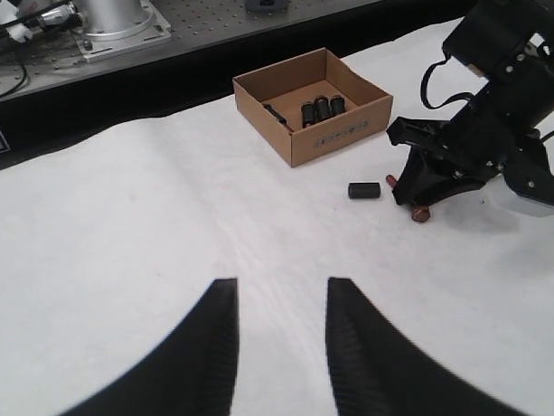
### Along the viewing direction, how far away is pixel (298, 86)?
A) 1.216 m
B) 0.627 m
B)

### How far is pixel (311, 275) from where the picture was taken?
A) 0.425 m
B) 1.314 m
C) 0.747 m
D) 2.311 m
A)

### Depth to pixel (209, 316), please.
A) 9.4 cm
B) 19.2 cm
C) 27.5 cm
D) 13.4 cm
A)

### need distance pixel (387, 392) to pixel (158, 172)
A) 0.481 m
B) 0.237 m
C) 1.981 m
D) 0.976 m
A)

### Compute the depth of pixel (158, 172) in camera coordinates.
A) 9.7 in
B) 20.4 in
B)

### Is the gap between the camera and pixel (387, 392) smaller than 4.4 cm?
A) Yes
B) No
B)

